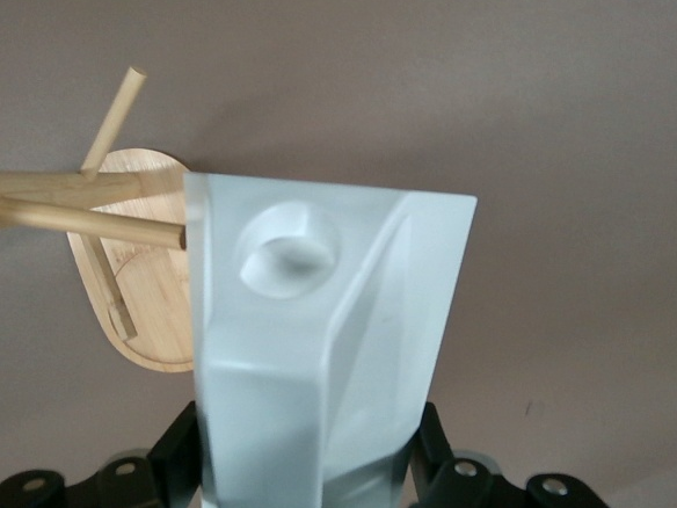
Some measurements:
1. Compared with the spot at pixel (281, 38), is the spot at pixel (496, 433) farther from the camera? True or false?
True
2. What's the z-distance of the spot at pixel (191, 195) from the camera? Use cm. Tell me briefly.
14.3 centimetres.
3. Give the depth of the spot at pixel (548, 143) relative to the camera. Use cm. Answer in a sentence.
I'd estimate 49.4 centimetres.
